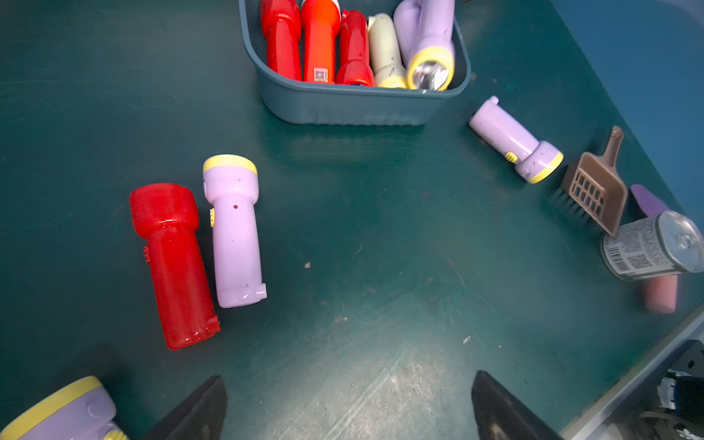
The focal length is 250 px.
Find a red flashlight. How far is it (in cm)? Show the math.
Location: (162, 204)
Edges: (156, 184), (198, 341)
Apparent size = sqrt((198 - 156)^2 + (341 - 184)^2) = 163 px
Physical size: about 11.5 cm
Distance from the camera = focal length * physical size / apparent size = 250 * 11.5 / 163 = 17.6 cm
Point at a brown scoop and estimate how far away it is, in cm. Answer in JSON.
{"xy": [592, 184], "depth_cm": 34.9}
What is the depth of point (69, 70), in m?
0.234
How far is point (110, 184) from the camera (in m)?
0.219
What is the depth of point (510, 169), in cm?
33.8
